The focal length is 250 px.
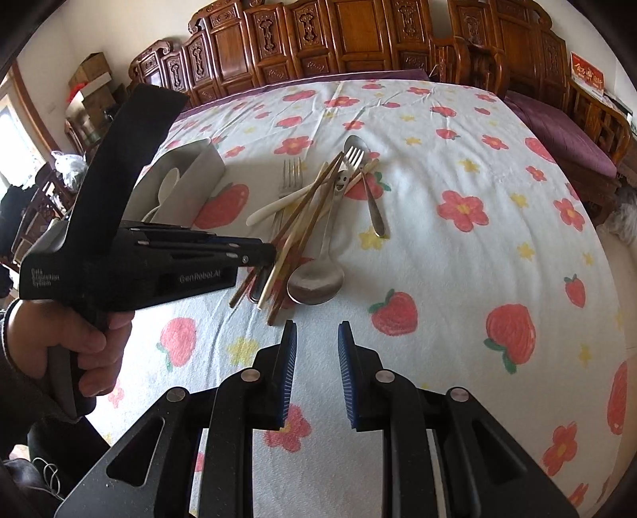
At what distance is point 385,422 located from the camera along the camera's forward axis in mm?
66

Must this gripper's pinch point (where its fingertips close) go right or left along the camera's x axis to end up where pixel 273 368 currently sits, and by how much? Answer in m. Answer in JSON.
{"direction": "left", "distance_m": 0.017}

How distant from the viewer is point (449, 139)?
0.272 metres

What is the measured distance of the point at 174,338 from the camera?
0.632 ft

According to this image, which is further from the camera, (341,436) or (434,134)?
(434,134)

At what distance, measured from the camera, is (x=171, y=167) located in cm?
33.1

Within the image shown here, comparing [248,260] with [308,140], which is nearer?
[248,260]

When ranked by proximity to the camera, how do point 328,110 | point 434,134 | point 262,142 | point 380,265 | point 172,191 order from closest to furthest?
1. point 380,265
2. point 172,191
3. point 434,134
4. point 262,142
5. point 328,110

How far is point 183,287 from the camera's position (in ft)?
0.327

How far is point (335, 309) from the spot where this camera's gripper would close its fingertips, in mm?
52

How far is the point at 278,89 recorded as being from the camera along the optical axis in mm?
537

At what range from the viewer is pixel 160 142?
7.9 cm

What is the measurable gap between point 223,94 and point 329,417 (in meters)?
1.596

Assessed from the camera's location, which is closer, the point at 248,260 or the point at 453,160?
the point at 248,260

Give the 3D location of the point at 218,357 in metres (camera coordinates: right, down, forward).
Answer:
(-0.079, 0.070, 0.176)

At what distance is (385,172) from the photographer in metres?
0.252

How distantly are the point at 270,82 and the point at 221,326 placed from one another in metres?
1.358

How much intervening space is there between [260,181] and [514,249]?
29.3cm

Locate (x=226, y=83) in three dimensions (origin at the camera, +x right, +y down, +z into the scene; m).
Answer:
(-0.528, -1.076, 1.055)

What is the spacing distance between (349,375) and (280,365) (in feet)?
0.085

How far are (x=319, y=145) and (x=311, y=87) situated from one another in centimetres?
33.2

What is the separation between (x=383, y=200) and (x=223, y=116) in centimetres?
51.5

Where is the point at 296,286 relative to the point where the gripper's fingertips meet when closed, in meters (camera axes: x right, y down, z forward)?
(-0.016, -0.024, 0.048)

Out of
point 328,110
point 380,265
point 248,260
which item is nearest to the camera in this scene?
point 248,260

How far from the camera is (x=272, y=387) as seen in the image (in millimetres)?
74

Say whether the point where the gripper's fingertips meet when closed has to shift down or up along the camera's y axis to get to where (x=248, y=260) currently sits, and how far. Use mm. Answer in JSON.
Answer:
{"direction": "up", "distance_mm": 42}

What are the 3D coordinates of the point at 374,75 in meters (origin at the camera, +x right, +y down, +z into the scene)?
(0.247, -0.825, 0.789)
